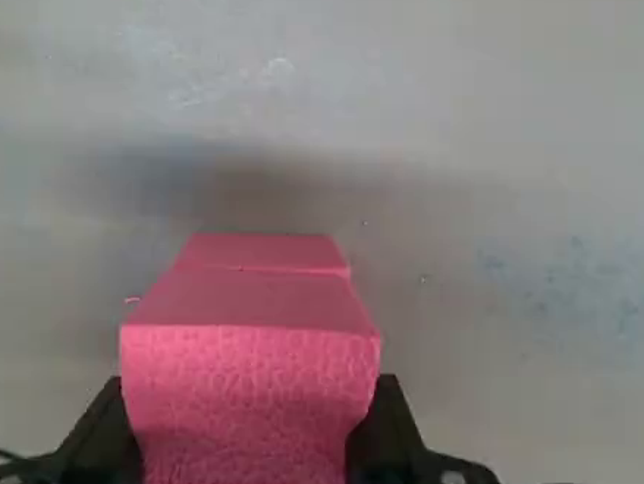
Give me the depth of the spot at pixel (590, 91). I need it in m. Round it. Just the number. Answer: 0.25
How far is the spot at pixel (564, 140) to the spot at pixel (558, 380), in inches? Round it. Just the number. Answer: 4
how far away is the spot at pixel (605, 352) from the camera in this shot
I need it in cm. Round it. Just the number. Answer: 28
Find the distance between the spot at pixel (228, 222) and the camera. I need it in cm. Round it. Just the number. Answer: 25
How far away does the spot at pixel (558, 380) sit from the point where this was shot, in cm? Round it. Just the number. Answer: 28
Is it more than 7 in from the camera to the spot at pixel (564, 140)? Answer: Yes
